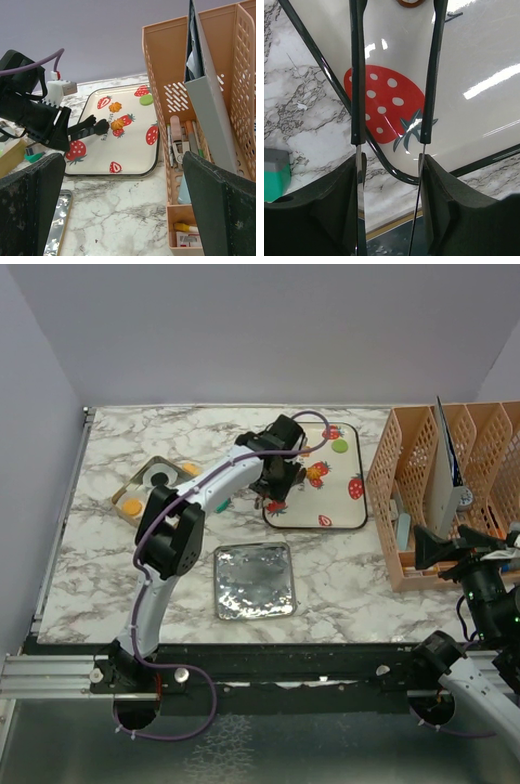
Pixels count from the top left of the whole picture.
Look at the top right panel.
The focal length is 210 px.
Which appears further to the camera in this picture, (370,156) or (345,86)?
(370,156)

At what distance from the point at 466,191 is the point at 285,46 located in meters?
0.171

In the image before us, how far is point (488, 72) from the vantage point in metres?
0.169

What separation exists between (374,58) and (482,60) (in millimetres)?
85

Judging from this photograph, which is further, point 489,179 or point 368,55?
point 489,179

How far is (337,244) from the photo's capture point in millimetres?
84

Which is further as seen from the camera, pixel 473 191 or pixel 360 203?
pixel 360 203

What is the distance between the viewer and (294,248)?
5.7 centimetres

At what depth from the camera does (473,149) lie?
7.66 inches

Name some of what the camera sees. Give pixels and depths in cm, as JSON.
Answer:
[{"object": "tray", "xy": [497, 74], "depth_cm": 16.9}]

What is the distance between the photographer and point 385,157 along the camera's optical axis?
19.1cm

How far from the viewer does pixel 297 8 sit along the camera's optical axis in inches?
5.87

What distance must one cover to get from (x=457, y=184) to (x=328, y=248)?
0.055 meters

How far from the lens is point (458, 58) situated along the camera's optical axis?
0.166 meters

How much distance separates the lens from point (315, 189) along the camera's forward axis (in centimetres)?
8.4

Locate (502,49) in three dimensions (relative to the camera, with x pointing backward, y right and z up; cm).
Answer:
(-16.1, 8.6, 6.1)

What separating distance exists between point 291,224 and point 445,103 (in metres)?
0.155

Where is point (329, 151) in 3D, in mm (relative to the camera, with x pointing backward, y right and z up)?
(-211, -61, -23)
